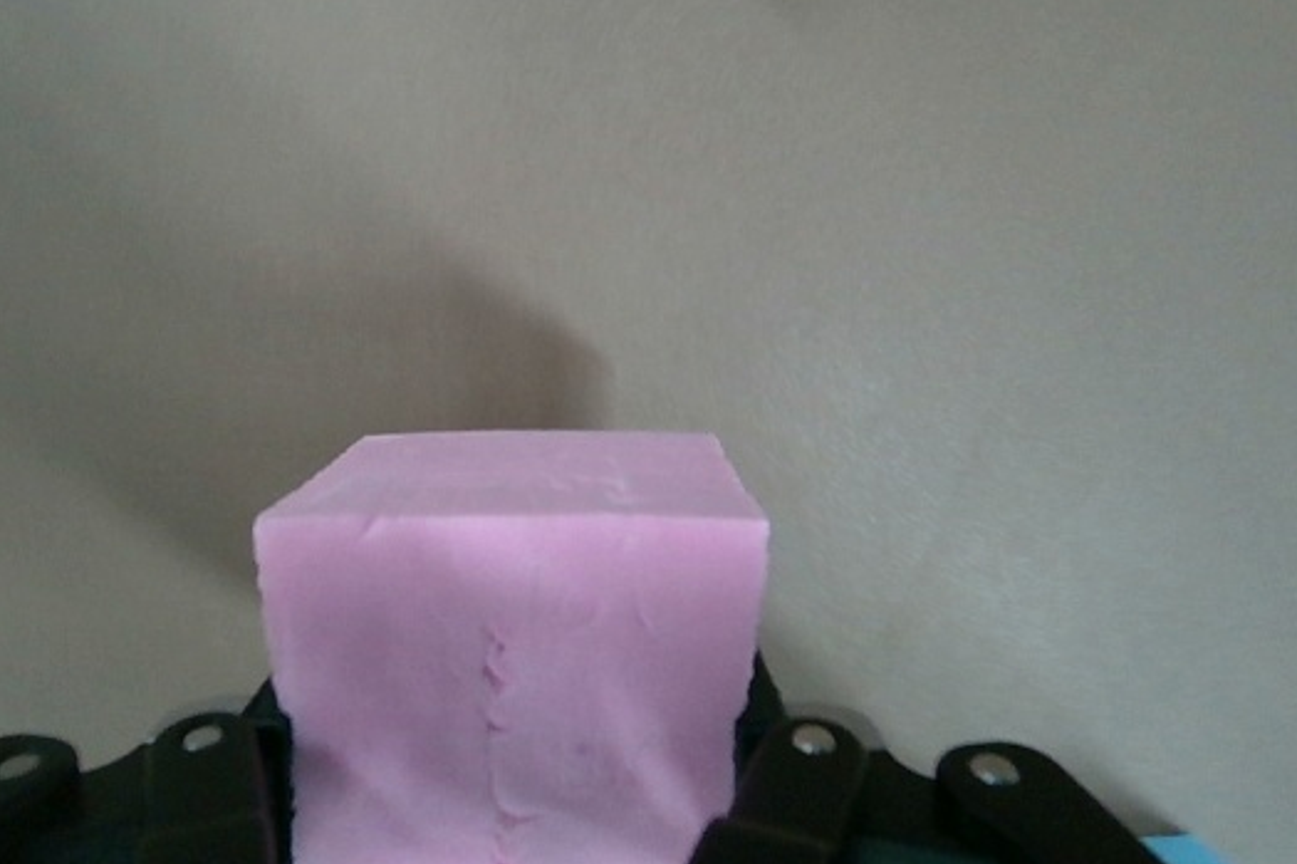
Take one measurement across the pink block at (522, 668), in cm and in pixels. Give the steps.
Real size ≈ 6.0 cm
Edge pixels: (273, 668), (751, 668)
Apparent size = 751 − 273 = 478 px
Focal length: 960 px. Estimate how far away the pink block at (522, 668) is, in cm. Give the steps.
Distance = focal length × real size / apparent size = 960 × 6.0 / 478 = 12.1 cm
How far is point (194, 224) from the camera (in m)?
0.189
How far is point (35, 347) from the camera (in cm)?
18.9
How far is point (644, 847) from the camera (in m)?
0.129
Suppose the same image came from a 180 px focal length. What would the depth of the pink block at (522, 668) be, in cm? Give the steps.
Distance = focal length × real size / apparent size = 180 × 6.0 / 478 = 2.3 cm
